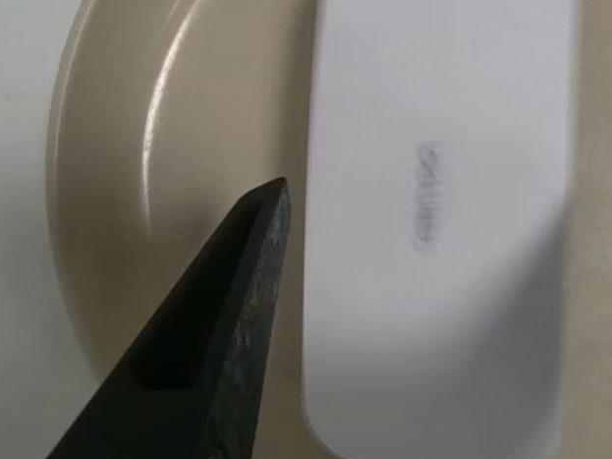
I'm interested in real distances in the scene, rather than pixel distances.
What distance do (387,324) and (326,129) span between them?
0.163 feet

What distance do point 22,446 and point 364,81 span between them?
0.515 feet

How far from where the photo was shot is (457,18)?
0.149 metres

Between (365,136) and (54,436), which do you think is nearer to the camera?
(365,136)

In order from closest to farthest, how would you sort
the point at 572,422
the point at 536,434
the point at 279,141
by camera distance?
the point at 536,434 → the point at 572,422 → the point at 279,141

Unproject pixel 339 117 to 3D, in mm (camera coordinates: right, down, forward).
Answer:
(9, -28, 155)

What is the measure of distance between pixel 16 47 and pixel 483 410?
0.184 metres

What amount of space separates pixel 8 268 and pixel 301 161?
0.100 m

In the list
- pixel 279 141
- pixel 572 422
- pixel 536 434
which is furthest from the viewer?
pixel 279 141

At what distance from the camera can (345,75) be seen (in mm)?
156

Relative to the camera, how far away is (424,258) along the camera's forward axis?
14.8 cm

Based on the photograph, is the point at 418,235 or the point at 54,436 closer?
the point at 418,235

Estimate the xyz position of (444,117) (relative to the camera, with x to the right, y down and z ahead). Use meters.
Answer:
(0.033, -0.027, 0.148)

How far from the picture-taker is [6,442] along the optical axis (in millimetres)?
215

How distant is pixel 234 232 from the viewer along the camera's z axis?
0.112 meters

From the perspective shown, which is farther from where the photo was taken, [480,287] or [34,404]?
[34,404]

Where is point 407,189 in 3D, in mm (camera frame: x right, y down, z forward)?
(25, -10, 150)

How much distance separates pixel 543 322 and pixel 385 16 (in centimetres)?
8.3

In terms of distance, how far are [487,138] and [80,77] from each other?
0.112 meters

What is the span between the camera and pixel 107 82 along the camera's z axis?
0.188 meters

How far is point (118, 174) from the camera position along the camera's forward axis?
0.635ft

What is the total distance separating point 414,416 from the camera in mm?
148

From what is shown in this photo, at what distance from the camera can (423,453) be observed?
147 millimetres
